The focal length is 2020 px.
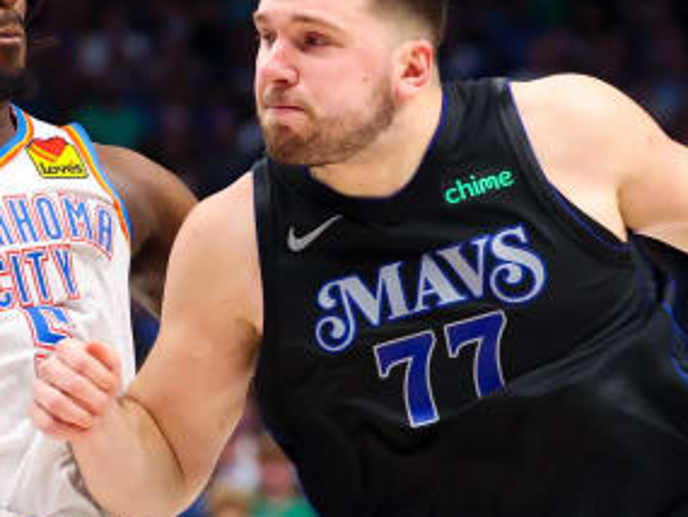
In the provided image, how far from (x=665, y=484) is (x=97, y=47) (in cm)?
1132

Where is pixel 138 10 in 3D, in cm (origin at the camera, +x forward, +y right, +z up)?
(1498, -152, 183)

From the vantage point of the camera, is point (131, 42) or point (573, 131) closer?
point (573, 131)

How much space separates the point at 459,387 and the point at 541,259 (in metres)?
0.27

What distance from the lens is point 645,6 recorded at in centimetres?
1605

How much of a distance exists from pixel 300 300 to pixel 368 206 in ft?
0.68

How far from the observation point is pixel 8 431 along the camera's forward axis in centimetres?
363

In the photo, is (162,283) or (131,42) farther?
(131,42)

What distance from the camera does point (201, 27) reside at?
1493 centimetres

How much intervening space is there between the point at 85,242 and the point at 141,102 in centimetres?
1033

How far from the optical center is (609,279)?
356 centimetres

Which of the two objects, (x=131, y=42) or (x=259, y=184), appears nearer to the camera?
(x=259, y=184)

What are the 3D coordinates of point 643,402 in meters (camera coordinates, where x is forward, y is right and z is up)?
(3.52, 0.52, -0.25)

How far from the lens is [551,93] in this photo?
3.69 meters

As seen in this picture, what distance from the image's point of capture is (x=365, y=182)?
3.61 meters

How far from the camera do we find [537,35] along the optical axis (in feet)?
51.4

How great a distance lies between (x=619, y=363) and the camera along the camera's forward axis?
3.52m

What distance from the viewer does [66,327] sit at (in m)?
3.72

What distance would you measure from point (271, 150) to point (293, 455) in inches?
22.7

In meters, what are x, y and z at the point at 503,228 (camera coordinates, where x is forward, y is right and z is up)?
(3.54, 0.28, 0.05)

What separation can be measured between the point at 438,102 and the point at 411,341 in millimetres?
477
